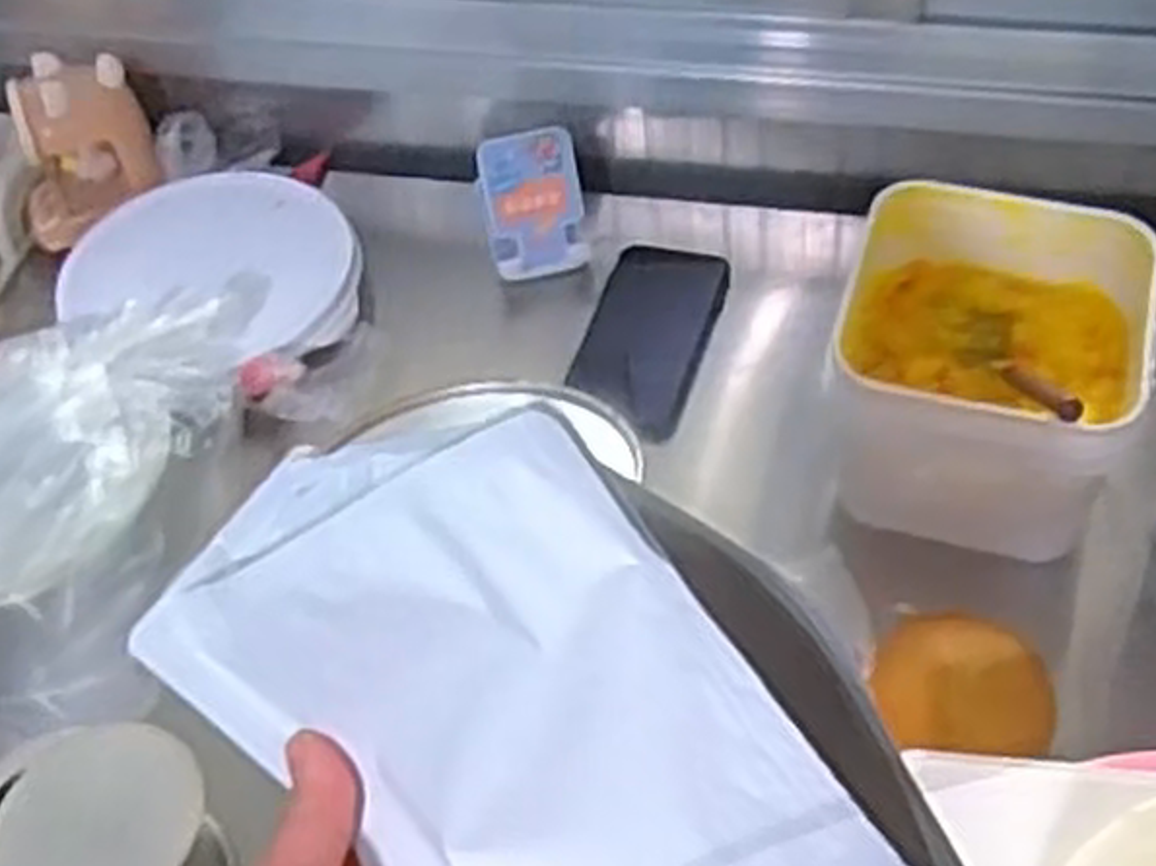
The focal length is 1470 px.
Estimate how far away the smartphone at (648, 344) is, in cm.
96.9
